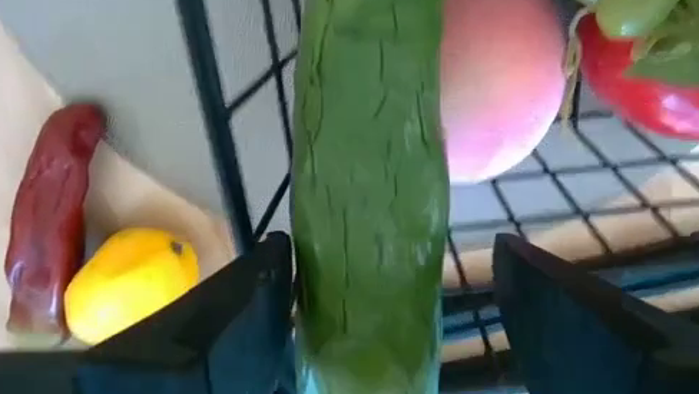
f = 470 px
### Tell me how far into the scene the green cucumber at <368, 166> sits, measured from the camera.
0.10 m

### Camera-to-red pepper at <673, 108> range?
0.15 m

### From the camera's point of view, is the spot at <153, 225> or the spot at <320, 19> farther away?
the spot at <153, 225>

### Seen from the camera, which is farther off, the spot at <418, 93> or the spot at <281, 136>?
the spot at <281, 136>

